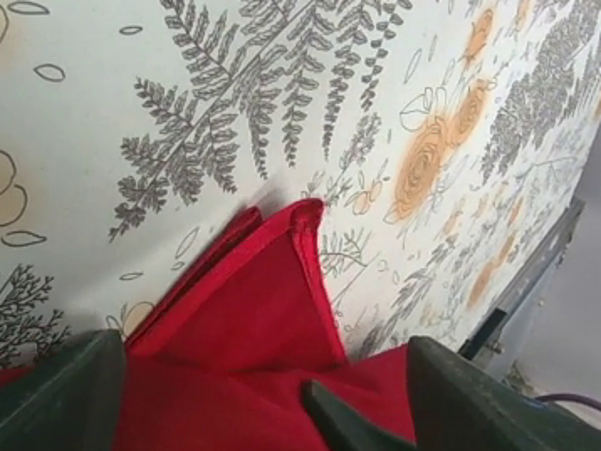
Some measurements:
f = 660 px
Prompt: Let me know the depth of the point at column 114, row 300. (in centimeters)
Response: 14.6cm.

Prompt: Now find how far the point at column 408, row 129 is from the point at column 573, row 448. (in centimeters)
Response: Looks like 17.6cm.

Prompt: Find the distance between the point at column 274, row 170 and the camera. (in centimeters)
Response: 18.0cm.

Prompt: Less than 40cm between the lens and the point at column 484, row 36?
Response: Yes

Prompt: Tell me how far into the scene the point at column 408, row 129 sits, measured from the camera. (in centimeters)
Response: Close to 24.6cm.

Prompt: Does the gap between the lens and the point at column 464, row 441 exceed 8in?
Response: No

